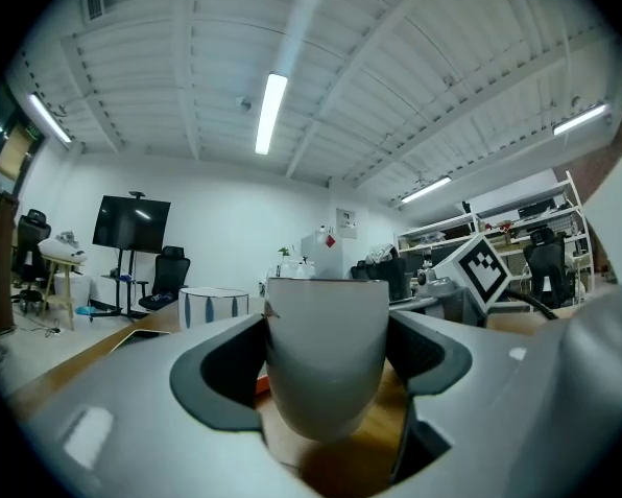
> Camera distance of the point at (223, 316)? Roughly is fine. Don't use digits.
Thirteen centimetres.
> What depth does the camera see the point at (235, 137) at? Roughly is fine. Don't use digits.
Two hundred seven centimetres.
> Please report the distance between the lens and the point at (233, 111). Roughly is fine. Don't use digits.
One hundred sixty-one centimetres.
> I'd like the distance from the camera to the point at (198, 171). Roughly is fine. Don't use digits.
Two hundred twenty-six centimetres.
> Please estimate how far the point at (417, 236) lies from the point at (198, 171). Roughly is fine. Don't use digits.
Five hundred thirteen centimetres.
> distance from camera to the point at (417, 236)? Roughly is fine. Don't use digits.
Three hundred sixty-eight centimetres.
> The point at (218, 156) — depth? Roughly is fine. Don't use digits.
Two hundred forty-two centimetres.
> Tell me the distance between the point at (233, 111) and the point at (223, 316). Roughly is fine. Don't use digits.
Two hundred sixty-three centimetres.
